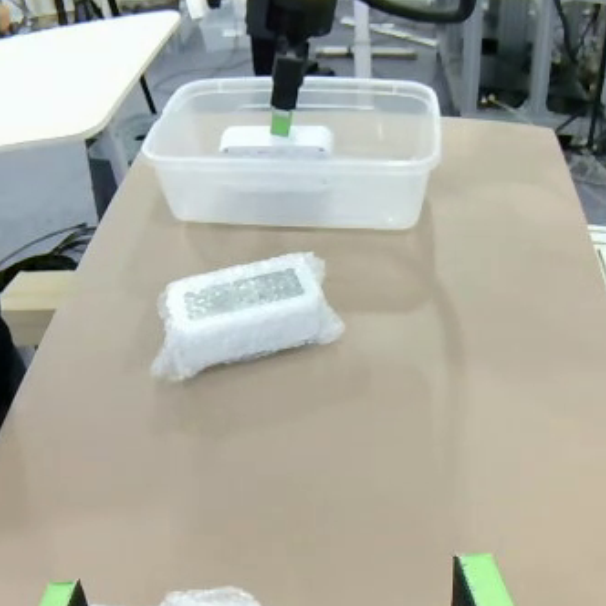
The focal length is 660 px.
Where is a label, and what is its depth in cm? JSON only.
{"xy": [243, 294], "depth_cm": 60.4}
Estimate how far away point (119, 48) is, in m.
1.187
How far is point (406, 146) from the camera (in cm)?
80.1
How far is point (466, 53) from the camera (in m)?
2.170
